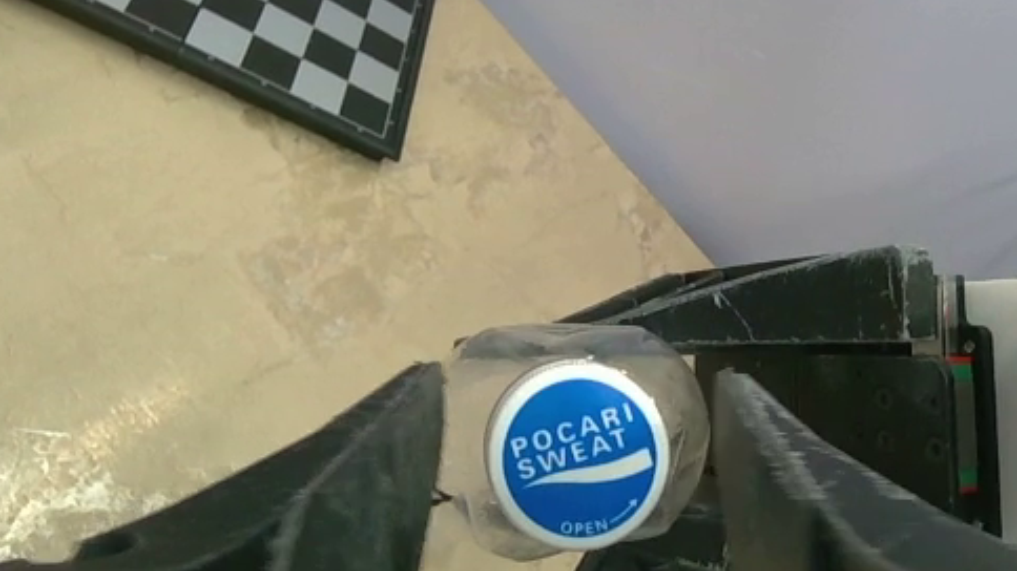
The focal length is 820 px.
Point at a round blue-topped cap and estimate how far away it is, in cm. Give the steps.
Pixel: (578, 448)
Opposite edges: (577, 360), (577, 548)
Span in the image = 548 - 360 = 188 px
Real span ≈ 2.9 cm
Distance from the camera = focal length × real span / span in the image = 820 × 2.9 / 188 = 12.6 cm
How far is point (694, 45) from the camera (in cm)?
74.9
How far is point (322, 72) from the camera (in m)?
0.591
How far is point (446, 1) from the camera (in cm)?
75.8
